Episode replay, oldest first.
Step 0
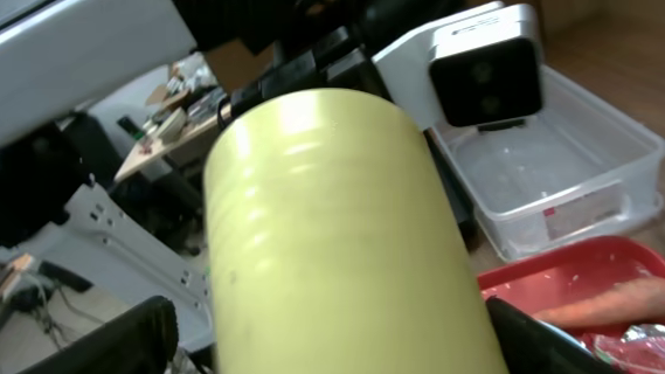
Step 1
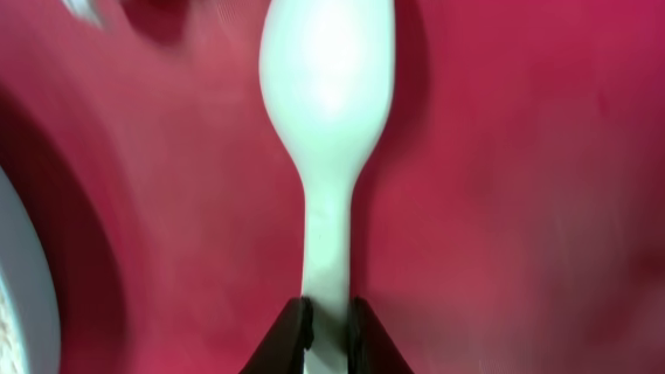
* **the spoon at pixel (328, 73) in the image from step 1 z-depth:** 8.0 cm
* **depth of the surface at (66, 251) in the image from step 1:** 10.8 cm
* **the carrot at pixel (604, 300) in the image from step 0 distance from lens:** 37.0 cm
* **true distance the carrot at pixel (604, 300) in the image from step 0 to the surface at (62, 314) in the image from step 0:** 274.3 cm
